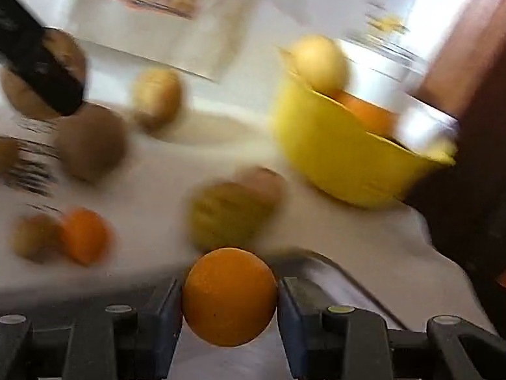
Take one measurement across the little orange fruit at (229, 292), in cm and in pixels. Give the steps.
Real span ~ 2.9 cm
Opposite edges: (229, 248), (229, 346)
Span in pixels = 346 - 248 = 98 px
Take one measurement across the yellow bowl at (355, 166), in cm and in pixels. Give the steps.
Real span ~ 15.9 cm
Opposite edges: (274, 114), (413, 185)
Span in pixels = sqrt((413 - 274)**2 + (185 - 114)**2) = 156 px
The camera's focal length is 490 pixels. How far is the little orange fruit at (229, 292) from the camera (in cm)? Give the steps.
Depth = focal length * real span / span in pixels = 490 * 2.9 / 98 = 14.5 cm
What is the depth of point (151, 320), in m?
0.101
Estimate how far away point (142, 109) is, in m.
0.419
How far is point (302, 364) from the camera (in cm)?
9.7
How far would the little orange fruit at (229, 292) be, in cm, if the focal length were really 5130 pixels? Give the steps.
Depth = focal length * real span / span in pixels = 5130 * 2.9 / 98 = 151.8 cm
